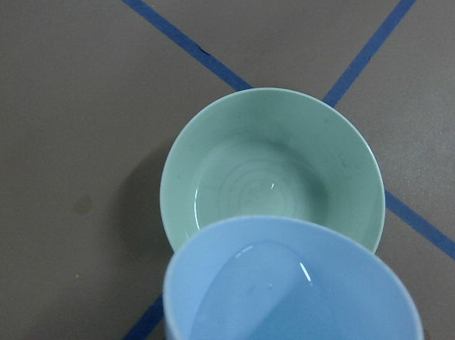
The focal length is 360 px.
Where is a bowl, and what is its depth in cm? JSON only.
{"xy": [265, 152], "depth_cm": 23.6}
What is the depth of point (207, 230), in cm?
14.9
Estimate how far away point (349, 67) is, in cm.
26.7
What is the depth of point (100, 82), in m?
0.251
